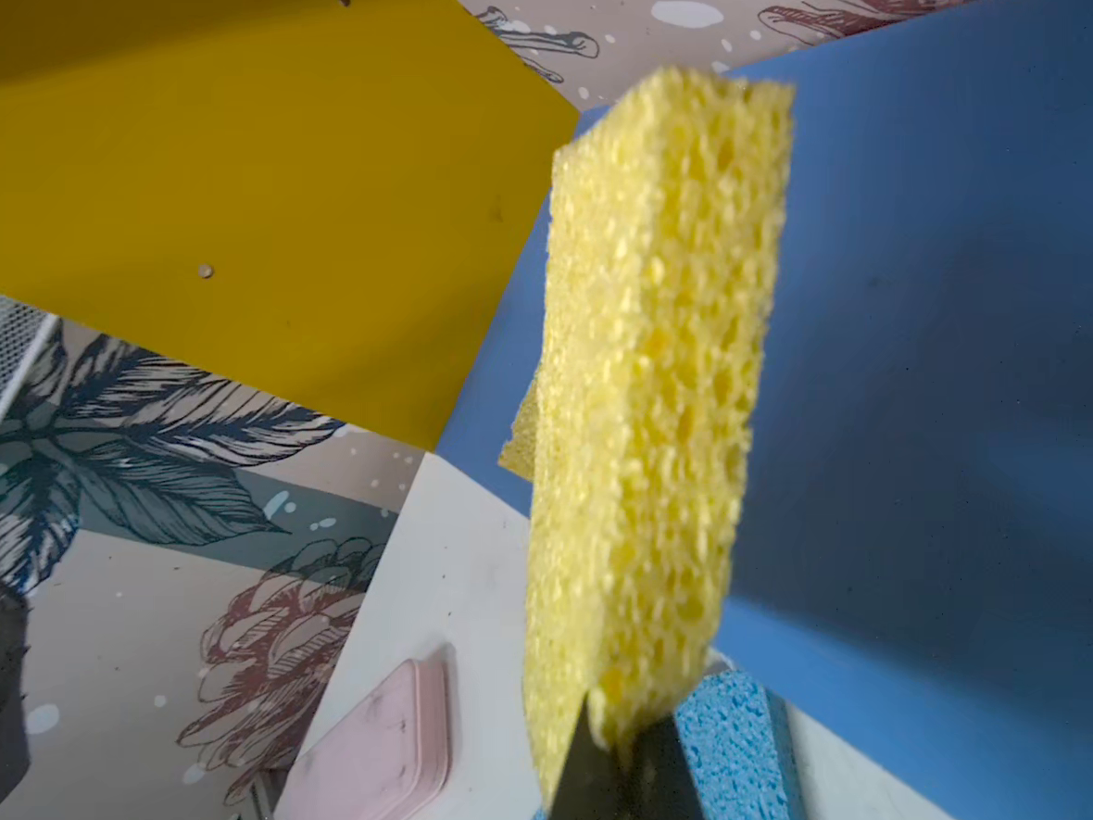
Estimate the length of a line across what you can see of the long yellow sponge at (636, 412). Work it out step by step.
True size ≈ 7.5 cm
Opposite edges: (591, 718), (687, 71)
Apparent size = √((687 - 591)² + (718 - 71)²) = 654 px
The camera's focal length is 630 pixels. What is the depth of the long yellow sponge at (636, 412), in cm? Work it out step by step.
Distance from the camera = focal length × true size / apparent size = 630 × 7.5 / 654 = 7.2 cm
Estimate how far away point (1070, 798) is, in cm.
11.3
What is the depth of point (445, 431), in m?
0.33
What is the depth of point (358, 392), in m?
0.31
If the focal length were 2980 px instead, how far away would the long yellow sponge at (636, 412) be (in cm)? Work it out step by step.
Distance from the camera = focal length × true size / apparent size = 2980 × 7.5 / 654 = 34.2 cm
